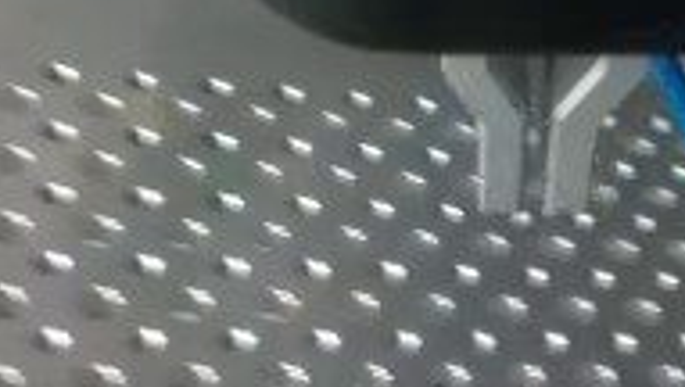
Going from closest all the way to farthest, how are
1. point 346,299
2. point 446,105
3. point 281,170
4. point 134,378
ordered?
point 134,378
point 346,299
point 281,170
point 446,105

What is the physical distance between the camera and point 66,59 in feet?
0.978

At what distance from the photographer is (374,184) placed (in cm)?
29.5

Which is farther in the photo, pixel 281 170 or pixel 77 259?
pixel 281 170

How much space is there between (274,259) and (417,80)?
0.270ft

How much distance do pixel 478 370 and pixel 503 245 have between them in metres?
0.041

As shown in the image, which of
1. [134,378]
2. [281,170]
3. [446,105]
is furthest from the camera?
[446,105]

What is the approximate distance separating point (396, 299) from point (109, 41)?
0.354ft

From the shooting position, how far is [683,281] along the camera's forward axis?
11.75 inches

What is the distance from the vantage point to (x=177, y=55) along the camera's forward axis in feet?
1.010

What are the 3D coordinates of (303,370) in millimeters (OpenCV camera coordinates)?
(-9, 41, 255)

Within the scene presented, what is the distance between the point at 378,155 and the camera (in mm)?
303

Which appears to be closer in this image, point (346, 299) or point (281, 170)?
point (346, 299)

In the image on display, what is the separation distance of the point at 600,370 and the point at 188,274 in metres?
0.105

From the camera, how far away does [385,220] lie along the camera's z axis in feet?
0.945

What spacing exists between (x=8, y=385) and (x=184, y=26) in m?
0.119

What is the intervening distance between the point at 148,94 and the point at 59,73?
0.077ft

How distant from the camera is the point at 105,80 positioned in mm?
296

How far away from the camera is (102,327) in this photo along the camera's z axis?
0.250 meters

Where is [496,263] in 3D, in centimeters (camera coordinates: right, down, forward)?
(4.1, 1.9, 28.7)

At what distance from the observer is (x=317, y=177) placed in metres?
0.292

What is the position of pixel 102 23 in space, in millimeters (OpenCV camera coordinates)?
(-66, -48, 309)
